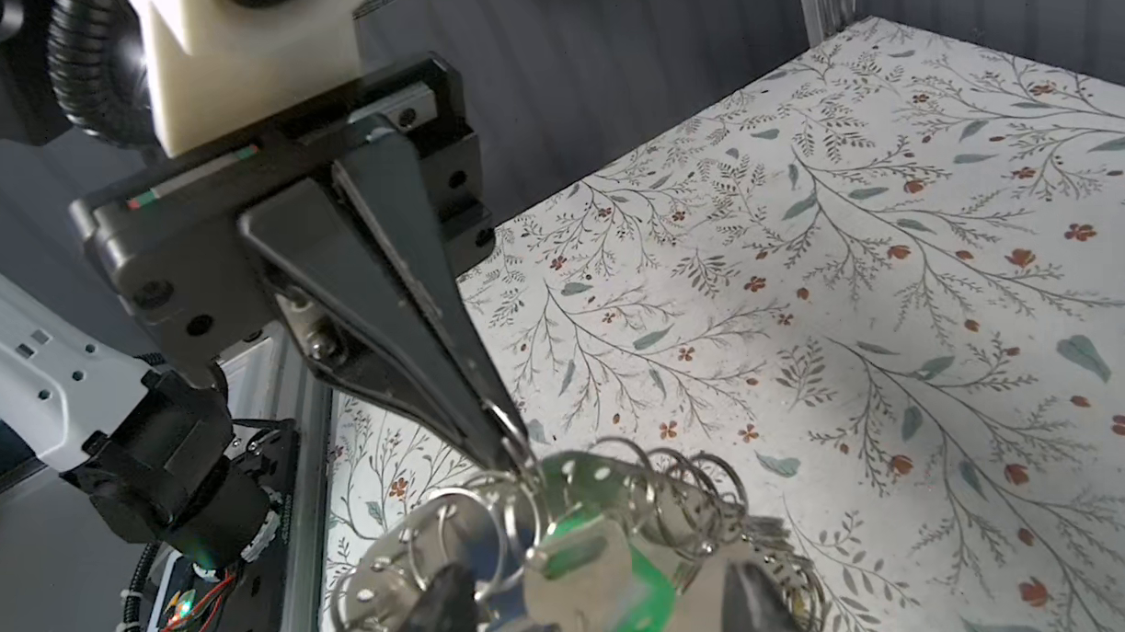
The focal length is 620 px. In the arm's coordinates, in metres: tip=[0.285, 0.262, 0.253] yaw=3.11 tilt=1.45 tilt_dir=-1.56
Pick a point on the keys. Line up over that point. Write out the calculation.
Keys: at (579, 593)
Spot straight below the gripper: below the image
Error right in the image ≈ -0.016 m
Error up in the image ≈ 0.020 m
Image right, in the arm's axes = (cos(yaw), sin(yaw)) = (cos(3.11), sin(3.11)) = (-1.000, 0.032)
Image up, in the arm's axes = (-sin(yaw), cos(yaw)) = (-0.032, -1.000)
Move = error right · image right + error up · image up = -0.016 · (-1.000, 0.032) + 0.020 · (-0.032, -1.000) = (0.015, -0.021) m
Goal = tip + move = (0.285, 0.262) + (0.015, -0.021) = (0.300, 0.241) m
Distance to move = √(0.015² + (-0.021)²) = 0.026 m
Lined up to begin with (within 0.02 m)? 0.026 ≥ 0.02, so no
